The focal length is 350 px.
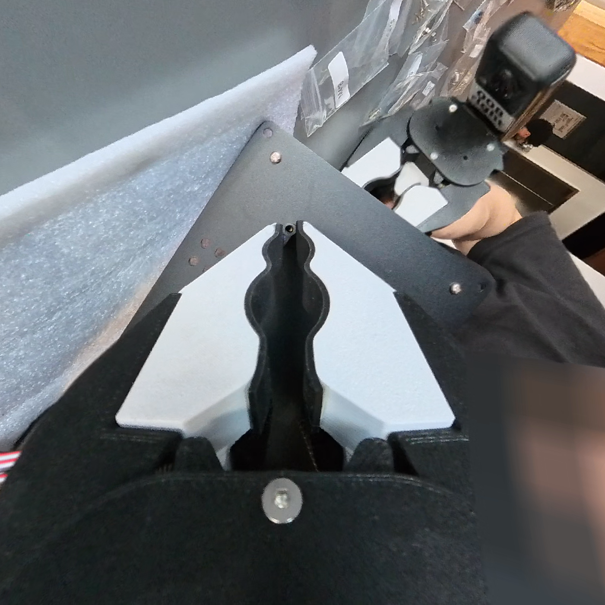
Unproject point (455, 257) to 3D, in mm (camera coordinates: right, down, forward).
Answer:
(69, -22, 160)

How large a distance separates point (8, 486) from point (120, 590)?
1.12 inches

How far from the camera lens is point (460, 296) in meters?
0.163

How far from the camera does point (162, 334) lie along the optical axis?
8.4 cm

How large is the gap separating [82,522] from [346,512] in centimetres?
3.7

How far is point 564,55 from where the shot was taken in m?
0.165

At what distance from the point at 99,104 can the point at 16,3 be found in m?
0.028

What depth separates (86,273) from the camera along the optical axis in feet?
0.415

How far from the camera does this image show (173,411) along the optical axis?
0.226 ft

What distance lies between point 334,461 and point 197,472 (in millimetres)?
115

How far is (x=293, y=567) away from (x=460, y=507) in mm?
25

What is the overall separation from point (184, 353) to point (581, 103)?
5.621m

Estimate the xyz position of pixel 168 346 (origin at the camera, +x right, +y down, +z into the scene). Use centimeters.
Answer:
(-3.1, 0.9, 8.1)

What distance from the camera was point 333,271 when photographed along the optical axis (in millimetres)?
104

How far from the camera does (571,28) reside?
6.230 feet

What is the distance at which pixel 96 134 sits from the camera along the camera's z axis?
93 mm

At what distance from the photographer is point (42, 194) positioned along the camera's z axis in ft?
0.291

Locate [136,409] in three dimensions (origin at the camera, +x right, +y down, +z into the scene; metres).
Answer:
(-0.032, 0.020, 0.069)
